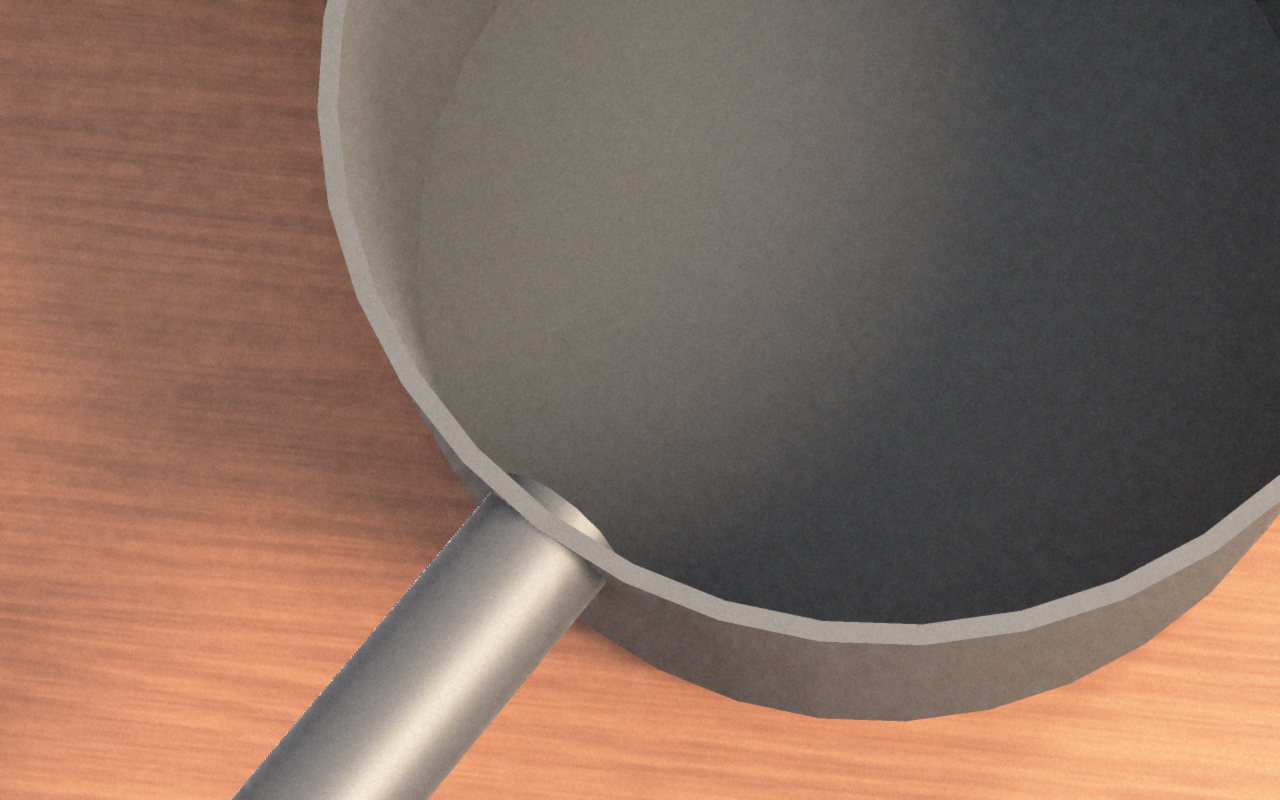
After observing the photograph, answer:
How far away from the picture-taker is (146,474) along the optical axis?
628mm

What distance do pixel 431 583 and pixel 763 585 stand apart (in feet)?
0.339

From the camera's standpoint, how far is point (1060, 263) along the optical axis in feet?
2.052

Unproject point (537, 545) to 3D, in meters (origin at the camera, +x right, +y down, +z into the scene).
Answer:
(-0.015, 0.021, 0.526)

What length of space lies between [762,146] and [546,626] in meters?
0.136

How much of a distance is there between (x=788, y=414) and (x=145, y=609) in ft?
0.377

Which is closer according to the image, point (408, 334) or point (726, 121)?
point (408, 334)

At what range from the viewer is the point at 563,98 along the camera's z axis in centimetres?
63.6

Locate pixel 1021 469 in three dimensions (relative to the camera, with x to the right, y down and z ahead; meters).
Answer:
(0.065, 0.012, 0.618)

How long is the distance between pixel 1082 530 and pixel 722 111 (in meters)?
0.096

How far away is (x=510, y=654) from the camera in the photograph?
1.716 ft

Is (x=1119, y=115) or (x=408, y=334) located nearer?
(x=408, y=334)

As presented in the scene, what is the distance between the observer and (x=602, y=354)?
2.052ft

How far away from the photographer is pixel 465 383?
625 millimetres

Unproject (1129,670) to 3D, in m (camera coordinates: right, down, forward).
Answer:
(0.083, 0.046, 0.613)

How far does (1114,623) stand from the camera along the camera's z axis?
548mm

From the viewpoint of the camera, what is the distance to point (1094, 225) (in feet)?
2.057

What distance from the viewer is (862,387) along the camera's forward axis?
622mm

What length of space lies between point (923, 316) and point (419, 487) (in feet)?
0.300
